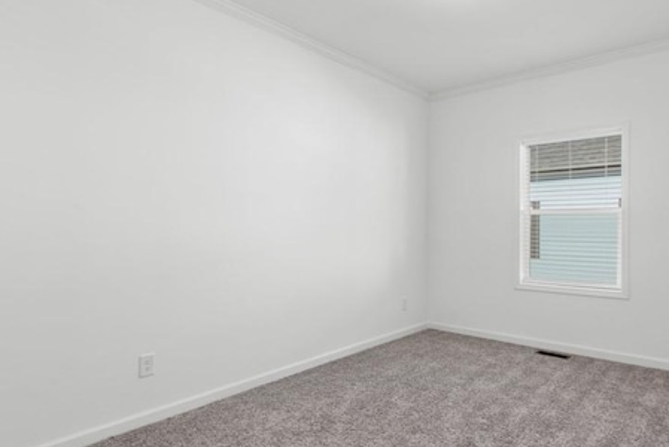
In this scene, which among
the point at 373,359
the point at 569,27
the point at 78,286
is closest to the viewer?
the point at 78,286

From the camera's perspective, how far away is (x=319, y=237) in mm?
3826

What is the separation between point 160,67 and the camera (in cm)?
283

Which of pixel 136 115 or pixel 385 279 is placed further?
pixel 385 279

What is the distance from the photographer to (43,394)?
93.4 inches

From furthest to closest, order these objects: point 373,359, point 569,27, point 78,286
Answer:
point 373,359
point 569,27
point 78,286

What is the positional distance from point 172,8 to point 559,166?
347 cm

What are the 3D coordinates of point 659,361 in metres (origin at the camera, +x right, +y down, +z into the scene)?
(2.63, 1.12, 3.47)

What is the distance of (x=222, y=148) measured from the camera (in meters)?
3.13

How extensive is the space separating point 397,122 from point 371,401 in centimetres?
280

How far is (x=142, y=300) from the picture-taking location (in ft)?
8.99

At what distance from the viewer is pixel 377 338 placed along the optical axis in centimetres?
440

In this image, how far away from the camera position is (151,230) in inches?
110

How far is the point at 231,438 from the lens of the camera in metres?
2.51

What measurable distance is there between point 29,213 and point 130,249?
516 mm

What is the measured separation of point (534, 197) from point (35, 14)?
4.05 meters

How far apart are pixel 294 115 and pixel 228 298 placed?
1484mm

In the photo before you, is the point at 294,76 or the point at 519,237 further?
the point at 519,237

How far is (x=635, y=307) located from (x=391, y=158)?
8.40ft

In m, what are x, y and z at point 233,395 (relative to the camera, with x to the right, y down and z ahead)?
(-0.68, 1.17, 3.15)

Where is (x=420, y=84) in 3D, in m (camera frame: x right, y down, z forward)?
(0.92, -1.47, 4.77)

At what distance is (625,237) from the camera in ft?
12.1

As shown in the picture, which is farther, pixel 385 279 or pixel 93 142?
pixel 385 279
